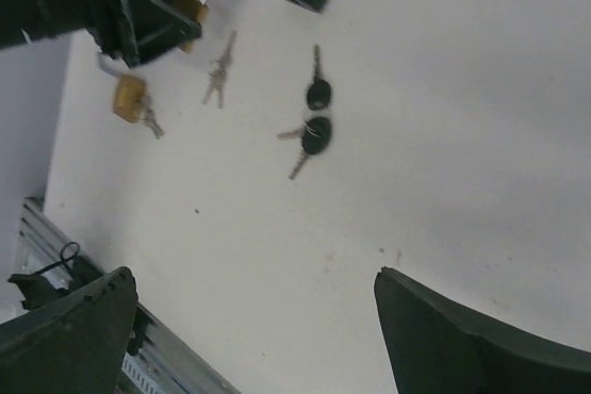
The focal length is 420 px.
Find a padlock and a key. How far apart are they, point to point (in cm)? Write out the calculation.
Padlock: pixel (132, 88), depth ≈ 55.3 cm
Key: pixel (318, 95), depth ≈ 39.5 cm
Gap across the image ≈ 23.5 cm
Depth gap = 55.3 − 39.5 = 15.8 cm
Distance = √(gap across the image² + depth gap²) = √(23.5² + 15.8²) = 28.3 cm
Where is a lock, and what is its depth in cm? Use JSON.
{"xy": [191, 3], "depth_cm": 40.6}
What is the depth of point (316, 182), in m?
0.409
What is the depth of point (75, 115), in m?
0.672
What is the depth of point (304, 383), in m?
0.432
